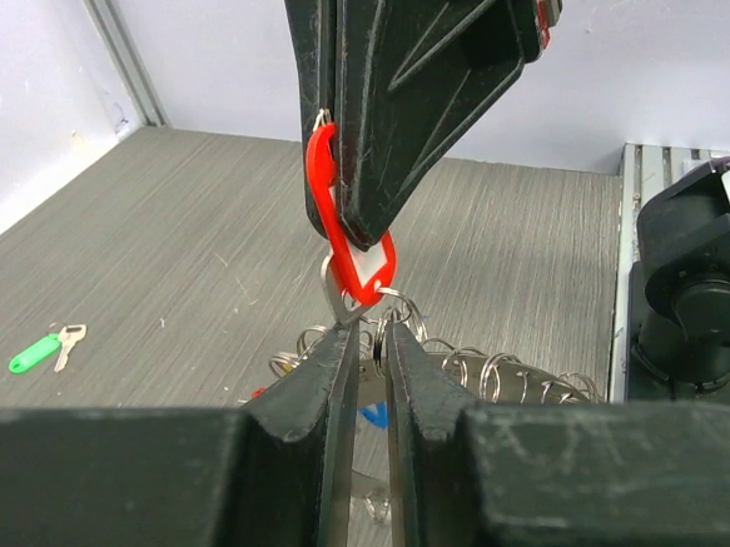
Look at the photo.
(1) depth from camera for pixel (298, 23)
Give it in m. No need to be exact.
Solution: 0.12 metres, roughly.
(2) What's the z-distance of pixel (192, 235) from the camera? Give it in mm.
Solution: That's 567 millimetres.
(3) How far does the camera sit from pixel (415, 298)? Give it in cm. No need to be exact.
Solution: Pixel (415, 298) sits about 45 centimetres away.
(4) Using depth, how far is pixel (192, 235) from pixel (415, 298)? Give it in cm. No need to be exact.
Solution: 28 centimetres or so.
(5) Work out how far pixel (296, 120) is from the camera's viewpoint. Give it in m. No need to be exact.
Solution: The depth is 0.73 metres.
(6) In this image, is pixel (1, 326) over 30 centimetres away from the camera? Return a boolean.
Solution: True
